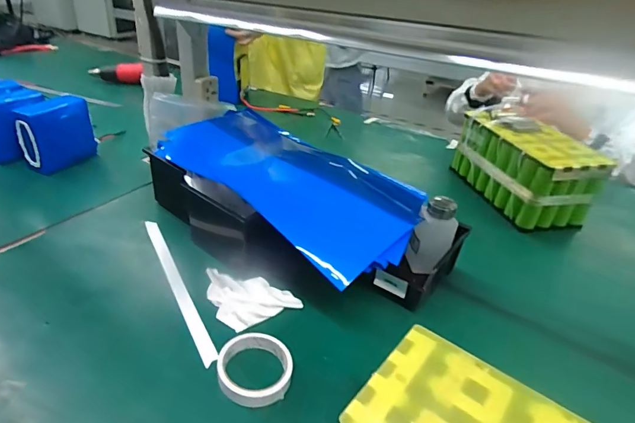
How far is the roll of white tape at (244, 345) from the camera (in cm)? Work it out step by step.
Endpoints: (216, 370), (293, 370)
Actual span: about 9.6 cm
Span in the image = 293 - 216 = 77 px
Focal length: about 410 px
Depth = focal length * actual span / span in the image = 410 * 9.6 / 77 = 51.1 cm
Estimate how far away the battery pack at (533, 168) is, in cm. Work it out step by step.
Endpoints: (460, 137), (590, 205)
Actual span: about 31.2 cm
Span in the image = sqrt((590 - 460)^2 + (205 - 137)^2) = 147 px
Depth = focal length * actual span / span in the image = 410 * 31.2 / 147 = 87.0 cm
